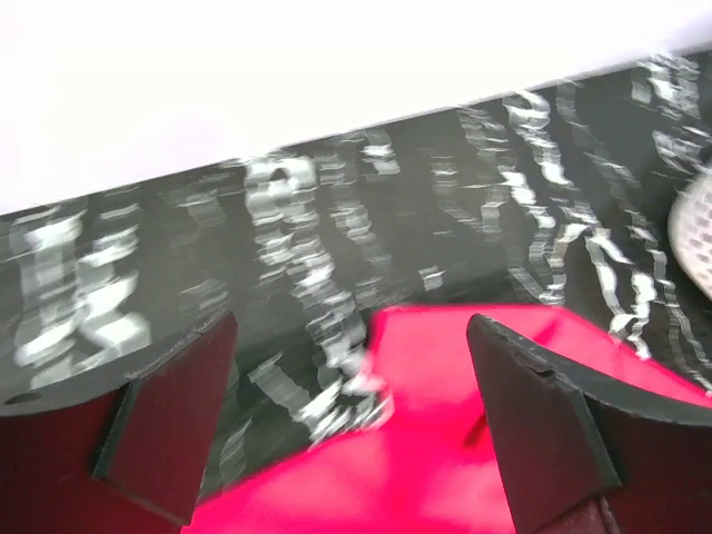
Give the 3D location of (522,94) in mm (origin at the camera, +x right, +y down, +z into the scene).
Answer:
(142, -152, 370)

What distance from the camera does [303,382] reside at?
11.50 inches

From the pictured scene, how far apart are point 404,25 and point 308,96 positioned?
0.077 m

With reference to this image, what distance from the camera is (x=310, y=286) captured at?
31.2 centimetres

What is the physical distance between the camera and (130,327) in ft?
0.972

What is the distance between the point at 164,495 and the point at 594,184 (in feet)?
1.198

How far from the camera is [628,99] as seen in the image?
1.230 ft

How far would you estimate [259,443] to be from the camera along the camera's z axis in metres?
0.280

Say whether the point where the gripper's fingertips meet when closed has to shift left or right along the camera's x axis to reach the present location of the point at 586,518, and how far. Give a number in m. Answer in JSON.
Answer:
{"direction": "right", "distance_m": 0.044}

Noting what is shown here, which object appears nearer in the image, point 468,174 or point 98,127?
point 98,127

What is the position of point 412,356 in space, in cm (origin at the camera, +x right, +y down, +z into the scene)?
(3.6, 5.6, 28.7)

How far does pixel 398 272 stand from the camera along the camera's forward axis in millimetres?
319

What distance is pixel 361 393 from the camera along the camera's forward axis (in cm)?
29.2

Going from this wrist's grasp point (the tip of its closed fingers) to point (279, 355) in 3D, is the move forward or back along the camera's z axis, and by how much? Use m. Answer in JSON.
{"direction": "forward", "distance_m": 0.147}

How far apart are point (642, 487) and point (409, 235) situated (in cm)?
27.1

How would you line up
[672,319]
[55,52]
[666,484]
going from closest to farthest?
[666,484] < [55,52] < [672,319]

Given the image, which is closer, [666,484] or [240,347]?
[666,484]

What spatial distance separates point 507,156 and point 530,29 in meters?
0.092

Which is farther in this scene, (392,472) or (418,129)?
(418,129)

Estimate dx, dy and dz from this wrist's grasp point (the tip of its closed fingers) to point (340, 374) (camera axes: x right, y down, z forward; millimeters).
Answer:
(-9, 51, 146)

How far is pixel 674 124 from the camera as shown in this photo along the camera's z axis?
1.214 ft

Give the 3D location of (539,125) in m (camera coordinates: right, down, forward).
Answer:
(0.152, -0.123, 0.362)

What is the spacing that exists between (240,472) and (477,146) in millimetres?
298

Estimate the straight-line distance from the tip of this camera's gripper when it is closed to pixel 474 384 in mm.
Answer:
163

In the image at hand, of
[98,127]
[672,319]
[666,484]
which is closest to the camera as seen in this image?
[666,484]

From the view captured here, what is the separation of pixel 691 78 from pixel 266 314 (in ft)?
1.390

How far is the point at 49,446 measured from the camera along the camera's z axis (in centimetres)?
6.1
